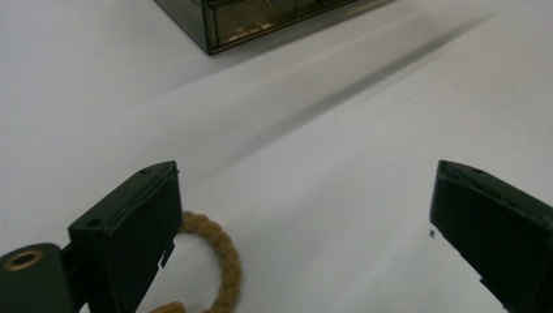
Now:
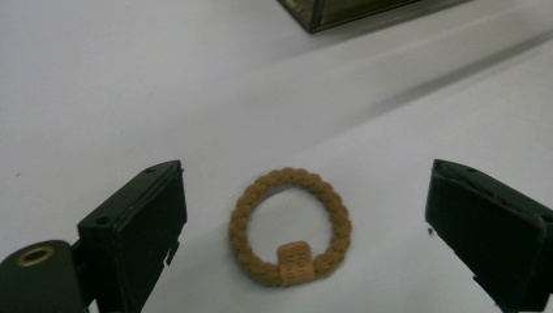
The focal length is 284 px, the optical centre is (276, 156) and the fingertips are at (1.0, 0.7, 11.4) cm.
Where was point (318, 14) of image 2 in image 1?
[213, 36]
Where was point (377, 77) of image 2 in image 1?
[282, 95]
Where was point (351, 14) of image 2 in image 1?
[253, 32]
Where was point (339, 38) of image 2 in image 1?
[242, 57]
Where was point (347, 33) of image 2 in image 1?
[250, 51]
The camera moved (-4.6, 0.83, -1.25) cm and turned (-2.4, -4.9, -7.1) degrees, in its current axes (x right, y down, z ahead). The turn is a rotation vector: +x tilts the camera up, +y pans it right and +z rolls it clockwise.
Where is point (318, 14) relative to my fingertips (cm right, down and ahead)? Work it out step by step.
Same point in image 1: (213, 36)
Lens distortion: small
With the camera's turn undone = (213, 36) rotated by (2.4, 4.9, 7.1) degrees = (253, 18)
Disparity in x = 253 - 318 = -65 px
Pixels from centre = 253 - 276 = -23 px
Depth = (focal length * move right - pixels from centre * move ahead) / disparity = (284 * (-4.6) - (-23) * (-1.25)) / (-65) = (-1306.4 - 28.75) / (-65) = -1335.15 / (-65) = 20.5 cm
Right of the camera = (x - centre x) * depth / focal length = (318 - 276) * 20.5 / 284 = 3.0 cm
Down from the camera = (y - centre y) * depth / focal length = (14 - 156) * 20.5 / 284 = -10.2 cm
From the fingertips = (right, down, depth) - fingertips = (3.0, -10.2, 20.5) - (1.0, 0.7, 11.4) = (2.0, -10.9, 9.1) cm
Between the fingers? no
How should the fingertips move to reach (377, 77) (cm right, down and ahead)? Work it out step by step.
Same point in image 1: (282, 95)
Lens distortion: small
With the camera's turn undone = (282, 95) rotated by (2.4, 4.9, 7.1) degrees = (315, 85)
Disparity in x = 315 - 377 = -62 px
Pixels from centre = 315 - 276 = 39 px
Depth = (focal length * move right - pixels from centre * move ahead) / disparity = (284 * (-4.6) - 39 * (-1.25)) / (-62) = (-1306.4 - (-48.75)) / (-62) = -1257.65 / (-62) = 20.3 cm
Right of the camera = (x - centre x) * depth / focal length = (377 - 276) * 20.3 / 284 = 7.2 cm
Down from the camera = (y - centre y) * depth / focal length = (77 - 156) * 20.3 / 284 = -5.6 cm
From the fingertips = (right, down, depth) - fingertips = (7.2, -5.6, 20.3) - (1.0, 0.7, 11.4) = (6.2, -6.3, 8.9) cm
Between the fingers? no
